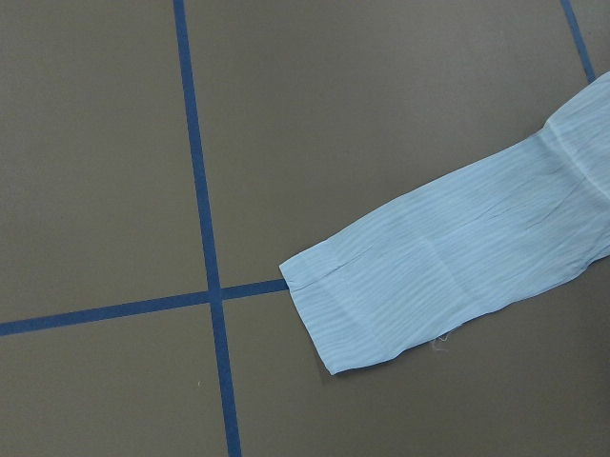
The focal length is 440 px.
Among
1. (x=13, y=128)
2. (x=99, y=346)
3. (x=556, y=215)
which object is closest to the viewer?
(x=99, y=346)

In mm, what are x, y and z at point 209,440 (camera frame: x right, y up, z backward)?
(-74, -162, -342)

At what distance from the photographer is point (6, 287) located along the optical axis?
353mm

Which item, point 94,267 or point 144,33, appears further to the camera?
point 144,33

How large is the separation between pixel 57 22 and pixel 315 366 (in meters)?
0.389

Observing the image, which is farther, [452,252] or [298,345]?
[452,252]

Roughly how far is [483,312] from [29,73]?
1.488ft

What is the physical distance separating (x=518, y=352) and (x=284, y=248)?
220mm

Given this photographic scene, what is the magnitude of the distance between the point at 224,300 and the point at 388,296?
5.45 inches

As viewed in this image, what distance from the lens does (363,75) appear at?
1.397 ft

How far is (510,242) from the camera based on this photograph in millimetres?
401

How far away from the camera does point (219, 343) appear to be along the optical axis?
35.9cm

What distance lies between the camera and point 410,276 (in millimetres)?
384

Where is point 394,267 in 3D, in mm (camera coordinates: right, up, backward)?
(77, -31, -385)

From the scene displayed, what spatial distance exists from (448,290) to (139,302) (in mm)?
259

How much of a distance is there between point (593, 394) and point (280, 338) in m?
0.272

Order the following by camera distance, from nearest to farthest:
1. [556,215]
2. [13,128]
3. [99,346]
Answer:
[99,346] → [13,128] → [556,215]

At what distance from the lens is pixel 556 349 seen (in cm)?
38.3

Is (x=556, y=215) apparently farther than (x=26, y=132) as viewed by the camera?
Yes

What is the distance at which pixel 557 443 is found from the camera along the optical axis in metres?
0.366

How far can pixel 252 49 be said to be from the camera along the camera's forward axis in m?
0.421

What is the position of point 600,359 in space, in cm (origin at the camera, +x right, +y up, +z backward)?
(25.8, -11.2, -38.5)

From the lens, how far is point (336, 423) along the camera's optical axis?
0.354 metres
